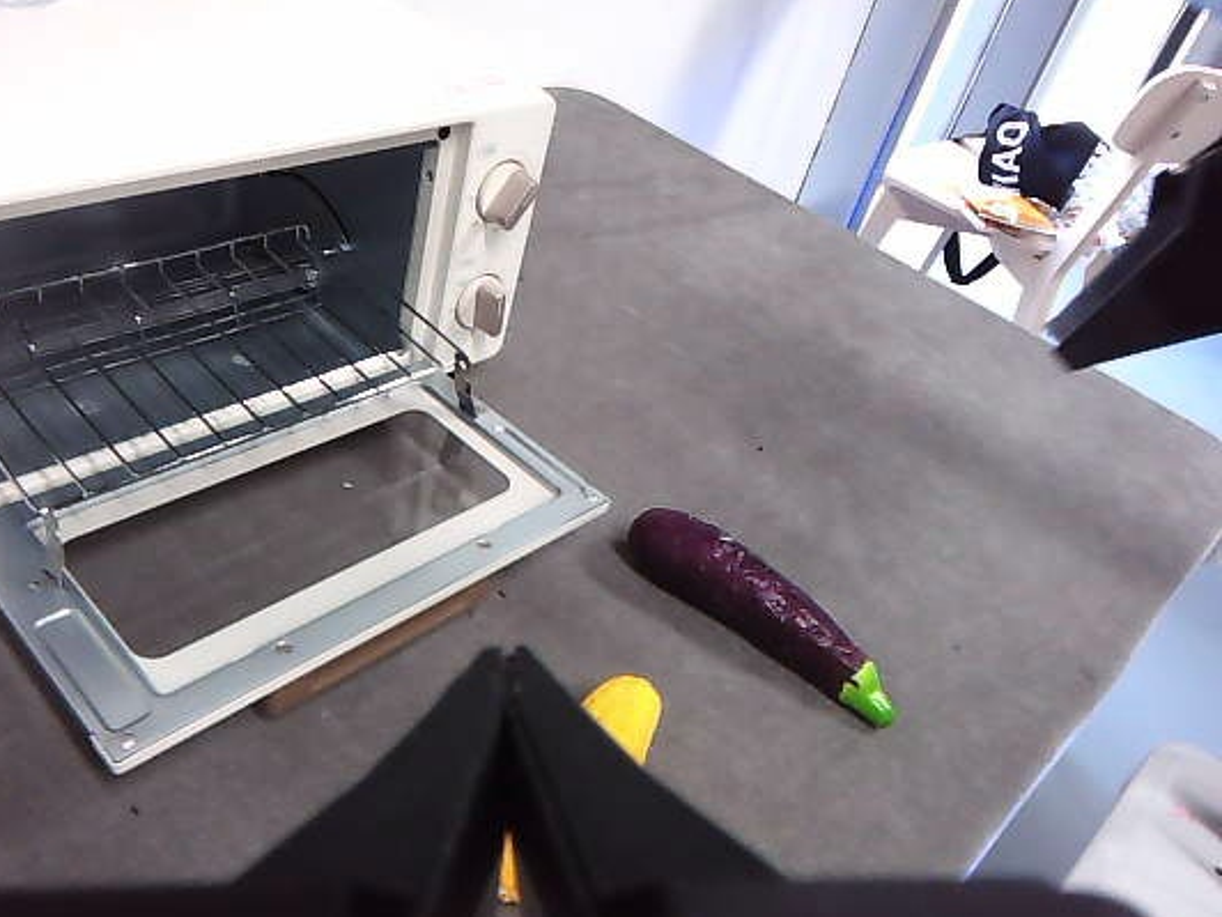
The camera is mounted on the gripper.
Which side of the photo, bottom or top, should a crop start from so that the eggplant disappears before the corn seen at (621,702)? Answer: top
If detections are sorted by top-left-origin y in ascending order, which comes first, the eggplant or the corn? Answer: the eggplant
